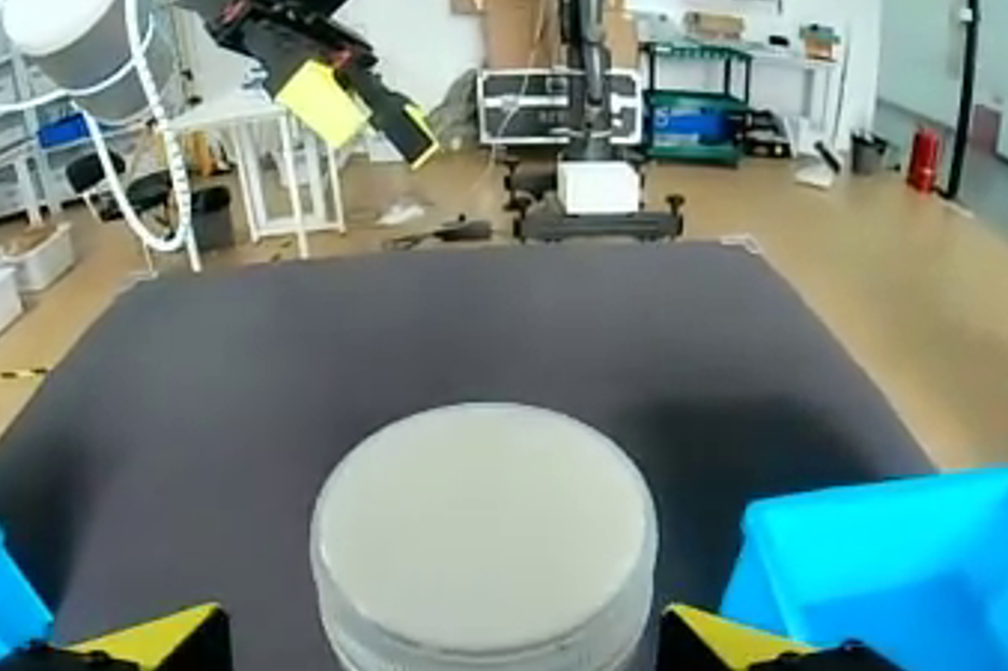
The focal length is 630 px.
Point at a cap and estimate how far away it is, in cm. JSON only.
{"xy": [484, 541], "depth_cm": 6.7}
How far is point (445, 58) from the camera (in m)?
3.753
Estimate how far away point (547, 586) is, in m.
0.063
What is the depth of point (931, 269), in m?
2.312
